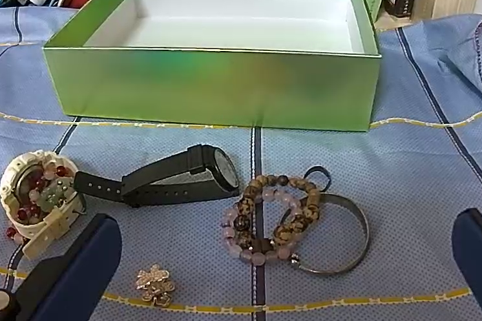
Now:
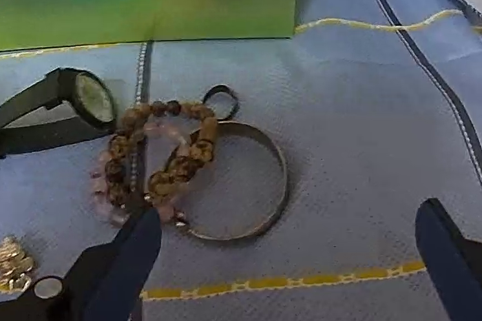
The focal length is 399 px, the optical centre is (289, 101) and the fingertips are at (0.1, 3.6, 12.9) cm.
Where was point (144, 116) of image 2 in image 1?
[262, 185]
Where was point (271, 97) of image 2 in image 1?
[354, 177]
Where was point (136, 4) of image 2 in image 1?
[245, 98]
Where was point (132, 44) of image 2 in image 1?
[242, 128]
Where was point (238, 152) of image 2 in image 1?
[332, 214]
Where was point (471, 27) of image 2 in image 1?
out of view
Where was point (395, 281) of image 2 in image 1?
[441, 304]
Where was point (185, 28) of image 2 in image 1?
[285, 120]
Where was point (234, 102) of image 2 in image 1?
[328, 179]
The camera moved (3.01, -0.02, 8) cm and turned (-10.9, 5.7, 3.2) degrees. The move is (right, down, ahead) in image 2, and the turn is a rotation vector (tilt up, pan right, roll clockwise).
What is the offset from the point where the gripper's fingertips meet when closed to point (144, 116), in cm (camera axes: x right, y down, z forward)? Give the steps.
Same point in image 1: (262, 185)
Lens distortion: too large to triangulate
Depth by eye ≈ 19.4 cm
Right of the camera ≈ -7.4 cm
Down from the camera ≈ 0.7 cm
From the fingertips = (right, down, depth) − fingertips = (-7.4, 0.7, 19.4) − (0.1, 3.6, 12.9) = (-7.5, -2.9, 6.5) cm
Would closing now pinch that exact spot? no
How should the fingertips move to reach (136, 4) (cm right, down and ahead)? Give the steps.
Same point in image 1: (245, 98)
Lens distortion: too large to triangulate
Depth by eye ≈ 21.7 cm
Right of the camera ≈ -9.0 cm
Down from the camera ≈ -5.7 cm
From the fingertips = (right, down, depth) − fingertips = (-9.0, -5.7, 21.7) − (0.1, 3.6, 12.9) = (-9.1, -9.3, 8.8) cm
Would closing now pinch that exact spot? no
